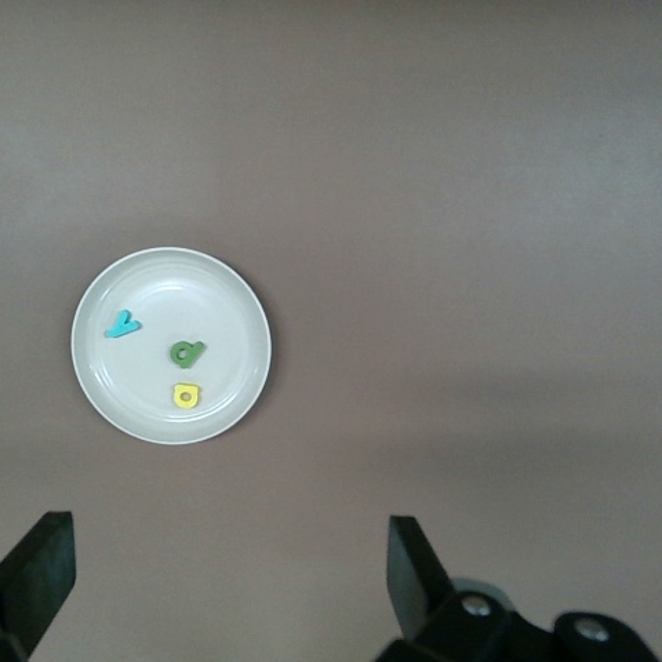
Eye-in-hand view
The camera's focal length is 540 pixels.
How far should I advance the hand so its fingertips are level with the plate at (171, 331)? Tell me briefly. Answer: 38.6 cm ahead.
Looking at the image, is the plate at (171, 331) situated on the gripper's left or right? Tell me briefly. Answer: Left!
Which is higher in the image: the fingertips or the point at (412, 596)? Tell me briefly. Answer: In the image, the fingertips appear higher than the point at (412, 596).
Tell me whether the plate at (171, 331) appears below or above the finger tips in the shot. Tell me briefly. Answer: In the shot, the plate at (171, 331) is above the finger tips.
